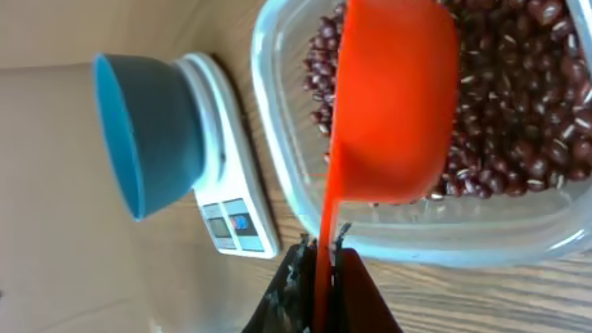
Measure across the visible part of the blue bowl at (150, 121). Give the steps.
Real size ≈ 13.7 cm
Edges: (136, 57), (168, 204)
Apparent size = √((168 − 136)² + (204 − 57)²) = 150 px
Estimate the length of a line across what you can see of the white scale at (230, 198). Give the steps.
Real size ≈ 21.3 cm
Edges: (187, 54), (248, 256)
Apparent size = √((248 − 187)² + (256 − 54)²) = 211 px
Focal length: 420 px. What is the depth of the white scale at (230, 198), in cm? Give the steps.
Distance from the camera = focal length × real size / apparent size = 420 × 21.3 / 211 = 42.4 cm
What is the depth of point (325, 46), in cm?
19.4
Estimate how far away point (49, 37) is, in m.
0.84
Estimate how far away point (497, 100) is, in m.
0.14
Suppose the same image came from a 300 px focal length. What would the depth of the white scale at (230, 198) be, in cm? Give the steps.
Distance from the camera = focal length × real size / apparent size = 300 × 21.3 / 211 = 30.3 cm
